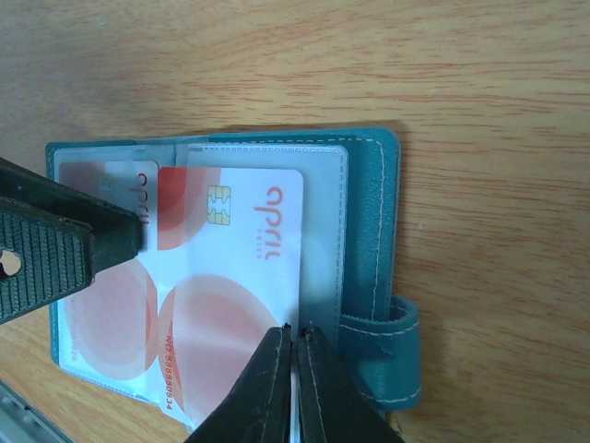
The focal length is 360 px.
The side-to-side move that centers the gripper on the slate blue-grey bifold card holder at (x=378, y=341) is 20 mm to the right.
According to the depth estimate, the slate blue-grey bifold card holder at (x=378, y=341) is 85 mm from the camera.
